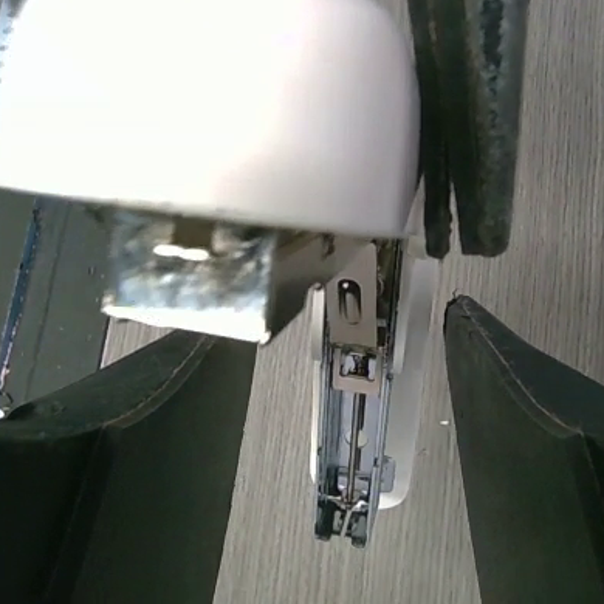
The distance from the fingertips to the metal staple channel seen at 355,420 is three centimetres.
